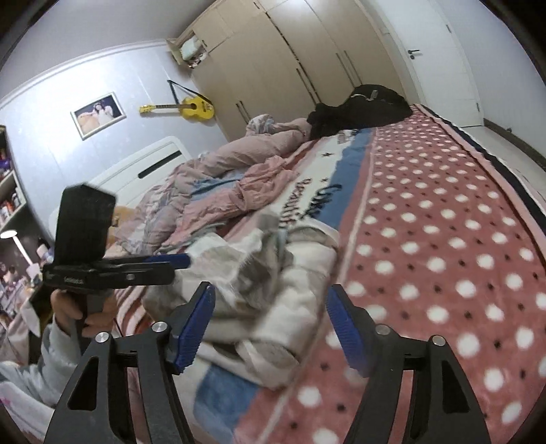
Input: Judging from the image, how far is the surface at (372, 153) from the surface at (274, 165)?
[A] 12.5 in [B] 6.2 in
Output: [A] 12.5 in
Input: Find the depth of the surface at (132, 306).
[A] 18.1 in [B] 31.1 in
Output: [A] 18.1 in
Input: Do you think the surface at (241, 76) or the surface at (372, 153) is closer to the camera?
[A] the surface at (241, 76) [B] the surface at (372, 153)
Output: [B] the surface at (372, 153)
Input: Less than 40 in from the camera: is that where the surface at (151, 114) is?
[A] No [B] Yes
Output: [A] No
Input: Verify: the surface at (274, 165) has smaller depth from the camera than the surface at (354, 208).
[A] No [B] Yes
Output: [A] No
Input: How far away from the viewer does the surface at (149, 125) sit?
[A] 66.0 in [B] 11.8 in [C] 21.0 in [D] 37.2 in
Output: [A] 66.0 in
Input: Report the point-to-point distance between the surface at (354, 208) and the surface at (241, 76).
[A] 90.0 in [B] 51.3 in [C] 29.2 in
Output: [A] 90.0 in
